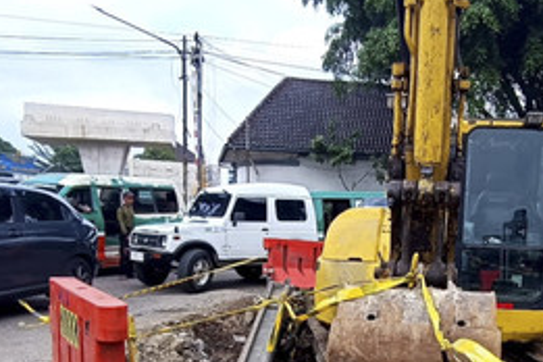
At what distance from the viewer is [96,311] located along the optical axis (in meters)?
3.40

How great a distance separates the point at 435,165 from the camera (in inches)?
171

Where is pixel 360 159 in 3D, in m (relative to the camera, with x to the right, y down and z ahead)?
(3.55, -0.78, 24.53)

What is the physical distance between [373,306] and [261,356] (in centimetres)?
235

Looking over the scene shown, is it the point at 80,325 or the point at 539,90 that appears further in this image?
the point at 539,90

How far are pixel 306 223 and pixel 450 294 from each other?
9.19m

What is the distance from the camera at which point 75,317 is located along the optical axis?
3.85 metres

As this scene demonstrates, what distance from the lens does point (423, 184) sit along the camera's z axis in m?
4.31

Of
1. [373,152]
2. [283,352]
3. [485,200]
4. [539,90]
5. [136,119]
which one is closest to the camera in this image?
[485,200]

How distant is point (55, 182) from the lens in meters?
13.6

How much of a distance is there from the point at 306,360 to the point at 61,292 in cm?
305

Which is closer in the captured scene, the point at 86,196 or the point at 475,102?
the point at 86,196

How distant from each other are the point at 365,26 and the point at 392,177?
1319 cm

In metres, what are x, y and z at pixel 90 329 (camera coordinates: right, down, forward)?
(-0.96, 0.82, 3.52)

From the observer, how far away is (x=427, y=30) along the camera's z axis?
4.27 meters

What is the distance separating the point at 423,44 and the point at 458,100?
2.62 ft

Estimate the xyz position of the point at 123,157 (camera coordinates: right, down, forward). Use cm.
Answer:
(-680, -95, 3179)

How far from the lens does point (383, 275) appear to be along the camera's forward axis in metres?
4.82

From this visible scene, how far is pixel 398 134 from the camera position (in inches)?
191

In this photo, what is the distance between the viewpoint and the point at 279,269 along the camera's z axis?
32.5ft

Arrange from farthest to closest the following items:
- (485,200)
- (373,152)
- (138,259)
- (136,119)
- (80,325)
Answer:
(136,119) → (373,152) → (138,259) → (485,200) → (80,325)

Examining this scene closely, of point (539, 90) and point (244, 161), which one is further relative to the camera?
point (244, 161)

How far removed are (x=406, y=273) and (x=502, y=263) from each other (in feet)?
3.29
